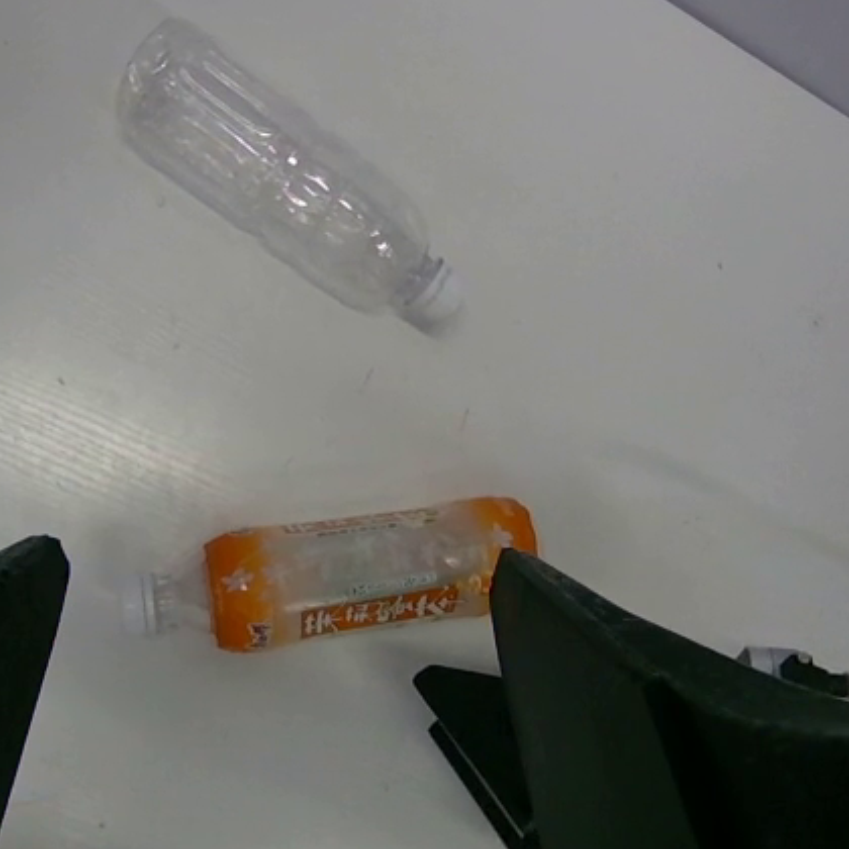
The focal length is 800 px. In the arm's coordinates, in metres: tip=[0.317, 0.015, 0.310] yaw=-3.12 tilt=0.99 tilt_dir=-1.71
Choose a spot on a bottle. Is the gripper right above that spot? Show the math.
Bottle: at (201, 118)
Where the gripper would land: (174, 543)
Error right in the image ≈ 0.007 m
Error up in the image ≈ 0.219 m
Image right, in the arm's axes = (cos(yaw), sin(yaw)) = (cos(-3.12), sin(-3.12)) = (-1.000, -0.022)
Image up, in the arm's axes = (-sin(yaw), cos(yaw)) = (0.022, -1.000)
Move = error right · image right + error up · image up = 0.007 · (-1.000, -0.022) + 0.219 · (0.022, -1.000) = (-0.002, -0.219) m
Target = tip + move = (0.317, 0.015) + (-0.002, -0.219) = (0.315, -0.204) m
Distance to move = √((-0.002)² + (-0.219)²) = 0.219 m
Lined up (within 0.02 m)? 0.219 ≥ 0.02, so no
